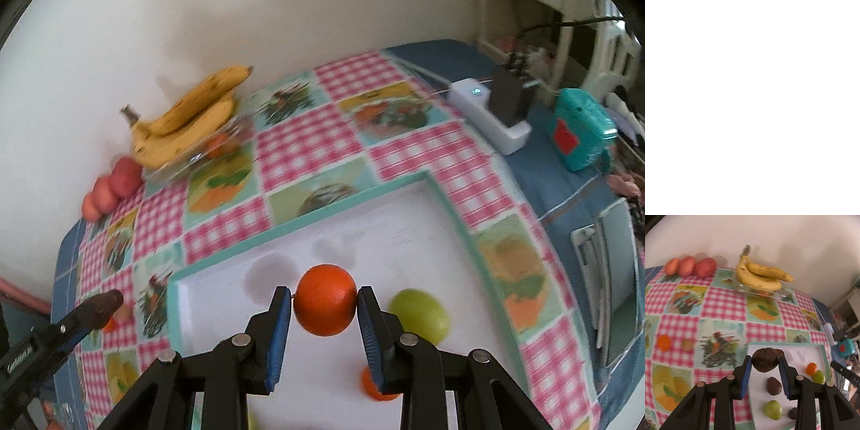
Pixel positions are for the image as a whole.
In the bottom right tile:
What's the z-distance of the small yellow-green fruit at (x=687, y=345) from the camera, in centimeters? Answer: ~17.6 centimeters.
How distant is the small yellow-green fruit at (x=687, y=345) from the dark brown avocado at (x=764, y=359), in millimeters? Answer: ~164 millimeters.
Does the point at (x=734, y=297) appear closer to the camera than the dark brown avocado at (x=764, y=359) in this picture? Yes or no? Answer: No.
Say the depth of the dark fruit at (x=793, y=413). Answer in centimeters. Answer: ~15.3 centimeters.
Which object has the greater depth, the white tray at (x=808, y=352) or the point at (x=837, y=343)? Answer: The point at (x=837, y=343).
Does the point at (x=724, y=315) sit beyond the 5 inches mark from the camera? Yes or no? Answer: Yes.
